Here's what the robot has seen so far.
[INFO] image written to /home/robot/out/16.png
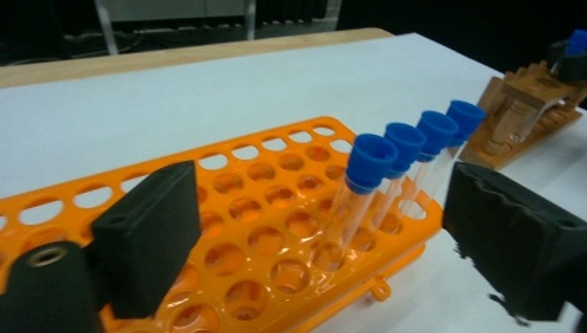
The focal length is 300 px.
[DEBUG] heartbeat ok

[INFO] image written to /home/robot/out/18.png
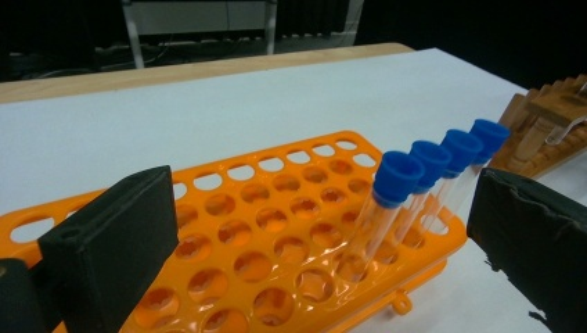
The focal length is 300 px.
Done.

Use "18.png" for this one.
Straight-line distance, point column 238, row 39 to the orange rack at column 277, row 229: 2285 mm.
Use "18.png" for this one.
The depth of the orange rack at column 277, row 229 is 177 mm.
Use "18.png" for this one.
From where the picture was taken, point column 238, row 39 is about 2206 mm away.
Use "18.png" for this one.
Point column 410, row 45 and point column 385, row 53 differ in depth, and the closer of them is point column 385, row 53.
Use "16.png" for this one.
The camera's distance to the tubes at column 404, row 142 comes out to 114 mm.
